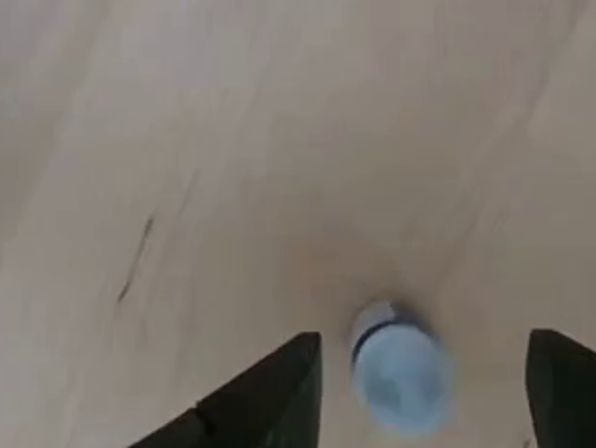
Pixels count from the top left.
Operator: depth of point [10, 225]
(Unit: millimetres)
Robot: About 145 millimetres.
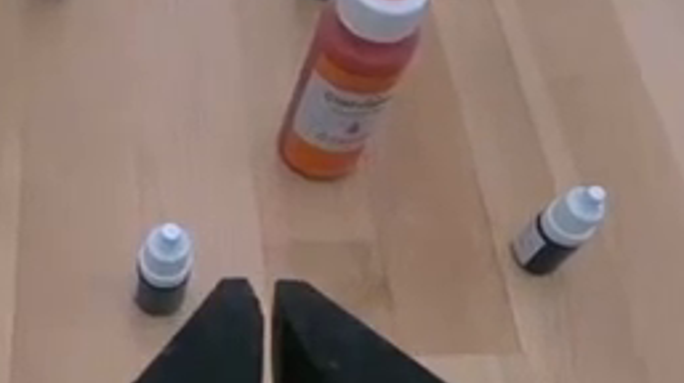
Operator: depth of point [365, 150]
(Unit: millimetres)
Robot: About 372 millimetres.
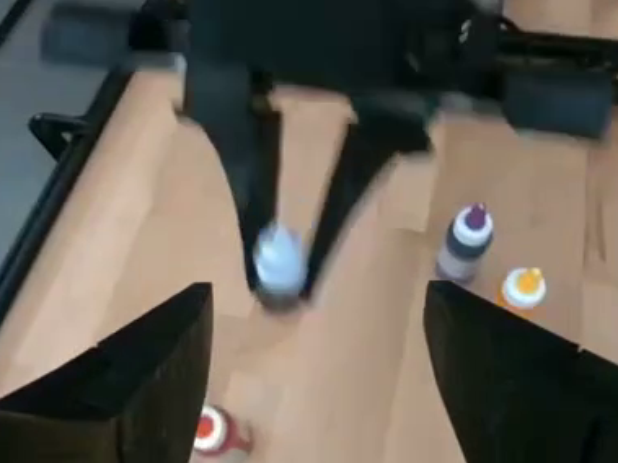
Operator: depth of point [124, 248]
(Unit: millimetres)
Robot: About 534 millimetres.
